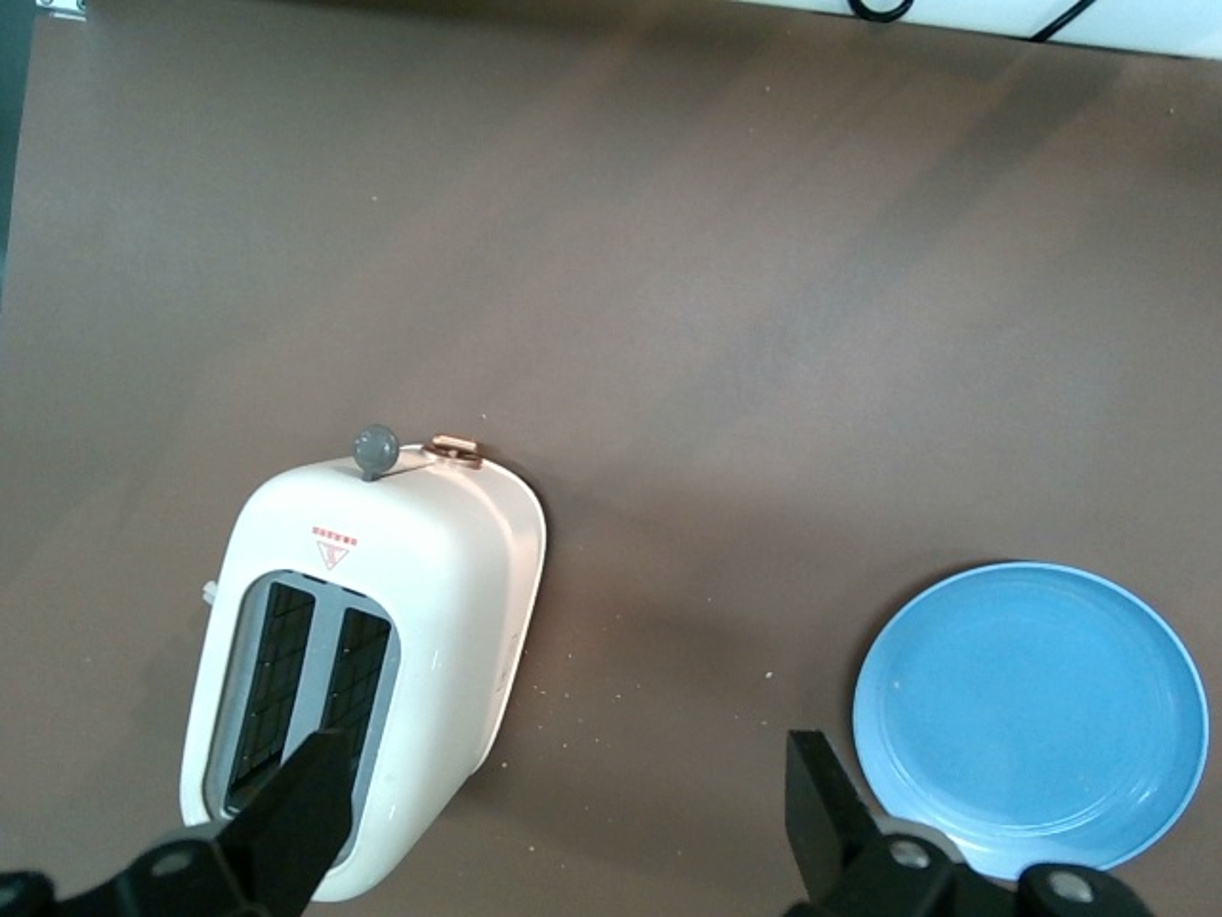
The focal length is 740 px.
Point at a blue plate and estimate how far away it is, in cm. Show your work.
Position in the image: (1033, 717)
Endpoints: (955, 839), (1120, 586)
Size in the image = sqrt((1120 - 955)^2 + (839 - 586)^2) = 302 px
Actual size ≈ 19.0 cm
Distance from the camera = focal length * actual size / size in the image = 740 * 19.0 / 302 = 46.6 cm
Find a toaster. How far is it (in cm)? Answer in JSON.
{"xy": [371, 597], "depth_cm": 35.8}
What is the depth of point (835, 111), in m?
0.46
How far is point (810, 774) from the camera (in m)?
0.13
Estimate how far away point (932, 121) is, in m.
0.45
